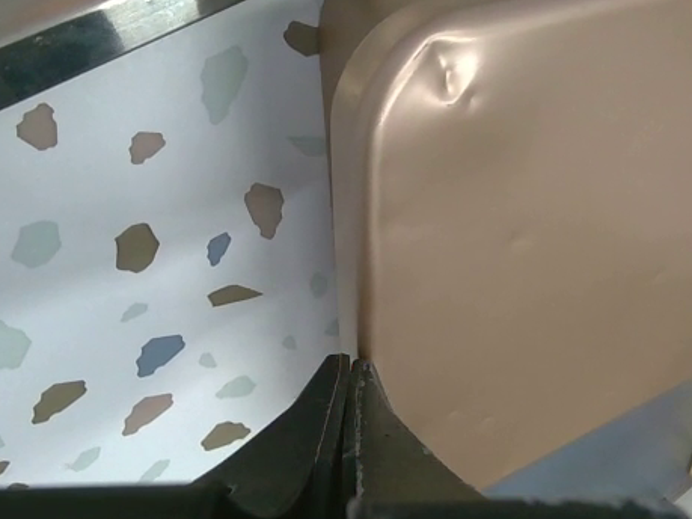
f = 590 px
If I'm looking through this camera, how far away is the spot at (558, 148)? Use millimeters.
Answer:
129
Tell me the distance from the camera to the spot at (383, 202). Use millimeters.
Answer:
113
Give me the range from the camera to the spot at (318, 421). Use millimeters.
Answer:
99
